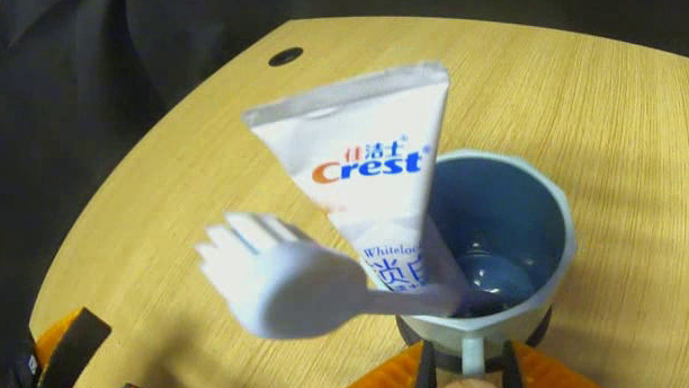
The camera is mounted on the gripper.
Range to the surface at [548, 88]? Approximately 30.6 centimetres.
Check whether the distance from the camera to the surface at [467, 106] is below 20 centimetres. no
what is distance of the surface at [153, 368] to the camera It's about 26.2 centimetres away.
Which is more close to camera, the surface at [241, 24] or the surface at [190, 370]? That would be the surface at [190, 370].
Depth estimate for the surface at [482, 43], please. Roughly 39.3 centimetres from the viewpoint.
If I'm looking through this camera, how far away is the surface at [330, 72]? Maybe 45.6 centimetres.
